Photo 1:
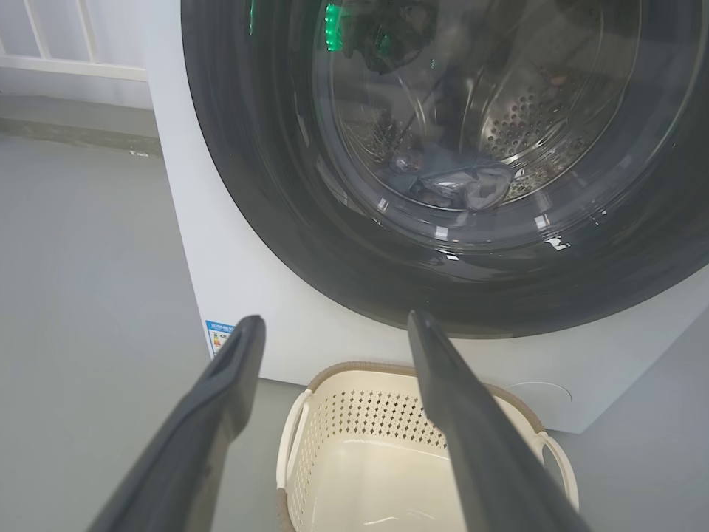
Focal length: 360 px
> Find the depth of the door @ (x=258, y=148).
297 mm
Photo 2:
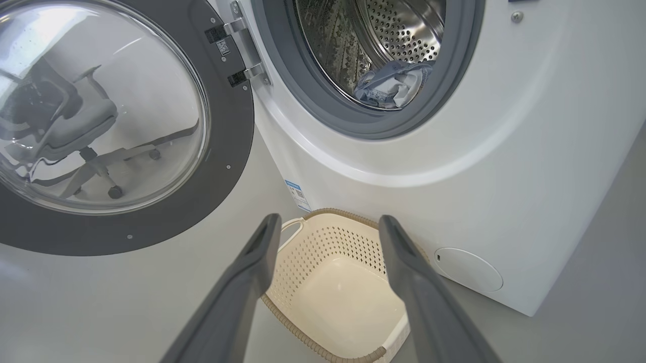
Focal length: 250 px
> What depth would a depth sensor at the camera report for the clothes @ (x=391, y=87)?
381 mm
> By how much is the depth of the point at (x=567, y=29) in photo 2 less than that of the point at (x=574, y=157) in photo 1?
179 mm
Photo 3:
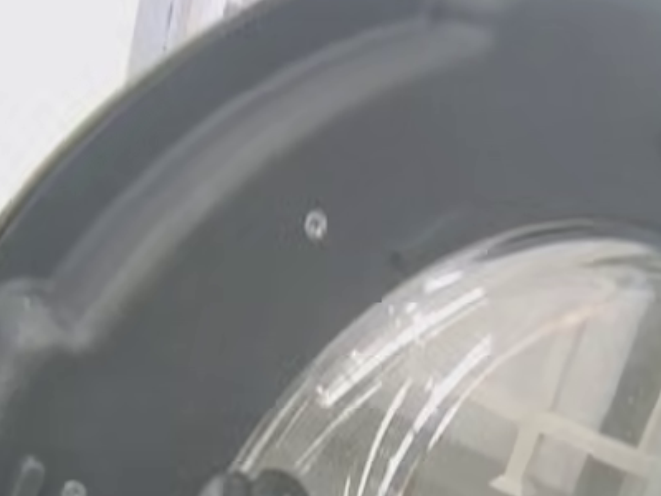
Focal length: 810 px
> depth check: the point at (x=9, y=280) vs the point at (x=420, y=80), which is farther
the point at (x=420, y=80)
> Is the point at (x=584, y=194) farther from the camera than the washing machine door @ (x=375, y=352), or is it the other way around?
the point at (x=584, y=194)
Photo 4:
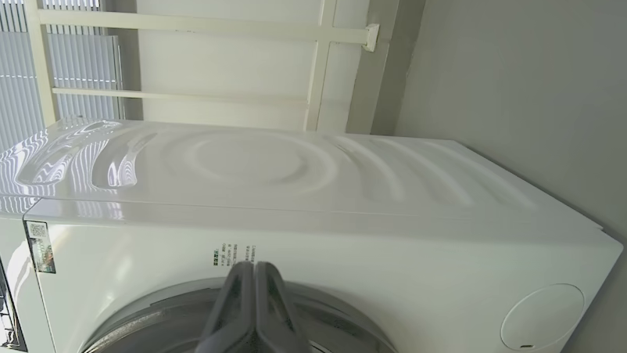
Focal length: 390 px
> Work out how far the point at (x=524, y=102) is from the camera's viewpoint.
666 mm
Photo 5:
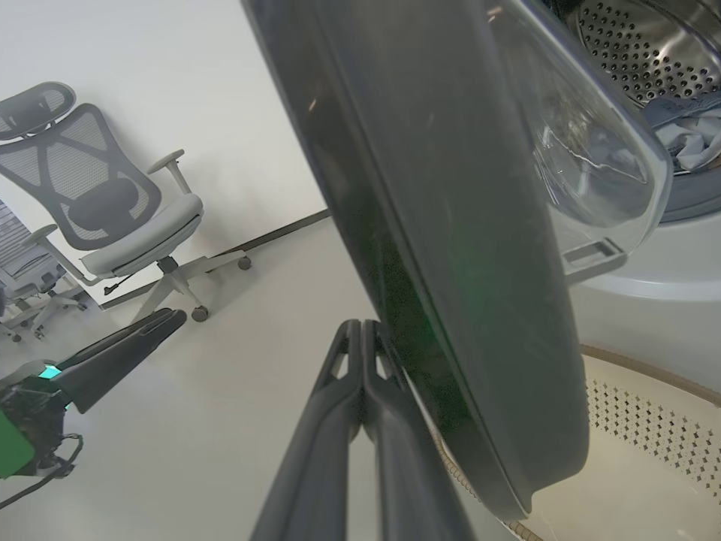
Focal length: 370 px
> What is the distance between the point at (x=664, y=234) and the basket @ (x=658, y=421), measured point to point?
216 mm
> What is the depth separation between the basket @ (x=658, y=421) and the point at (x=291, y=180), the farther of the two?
1224 mm
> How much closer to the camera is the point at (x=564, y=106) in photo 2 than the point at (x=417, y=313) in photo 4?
267 mm
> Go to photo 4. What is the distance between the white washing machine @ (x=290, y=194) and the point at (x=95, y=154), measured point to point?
273 mm
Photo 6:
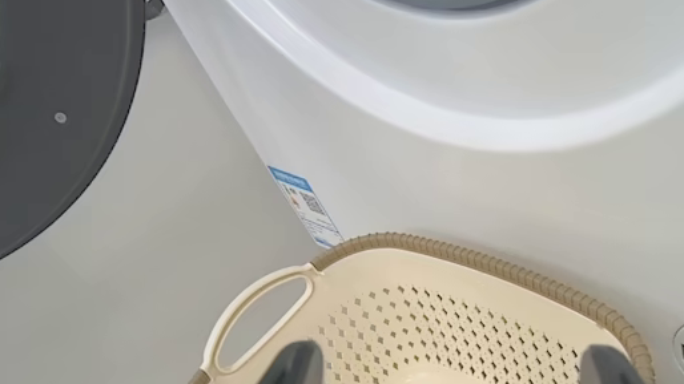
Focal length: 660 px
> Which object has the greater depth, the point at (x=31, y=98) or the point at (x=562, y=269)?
the point at (x=31, y=98)
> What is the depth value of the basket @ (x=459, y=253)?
434 mm
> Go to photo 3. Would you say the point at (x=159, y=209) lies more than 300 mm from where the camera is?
no
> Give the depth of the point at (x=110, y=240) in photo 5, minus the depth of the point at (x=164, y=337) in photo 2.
1022 mm
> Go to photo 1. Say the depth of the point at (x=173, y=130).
322 mm
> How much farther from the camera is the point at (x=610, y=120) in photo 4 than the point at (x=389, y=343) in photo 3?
317 mm
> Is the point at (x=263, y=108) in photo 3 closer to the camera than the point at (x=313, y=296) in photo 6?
yes
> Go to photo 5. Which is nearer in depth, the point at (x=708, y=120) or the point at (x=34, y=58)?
the point at (x=708, y=120)
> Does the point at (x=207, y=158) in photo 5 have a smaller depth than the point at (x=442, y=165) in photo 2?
no
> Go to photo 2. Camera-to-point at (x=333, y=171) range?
458 mm
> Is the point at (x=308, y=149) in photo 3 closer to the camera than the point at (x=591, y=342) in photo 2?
yes
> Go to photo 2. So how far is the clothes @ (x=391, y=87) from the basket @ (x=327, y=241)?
341 mm
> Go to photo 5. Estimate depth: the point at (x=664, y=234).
328 mm
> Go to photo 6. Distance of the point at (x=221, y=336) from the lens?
456 mm
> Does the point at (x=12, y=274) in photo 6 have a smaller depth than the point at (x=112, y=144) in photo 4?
no
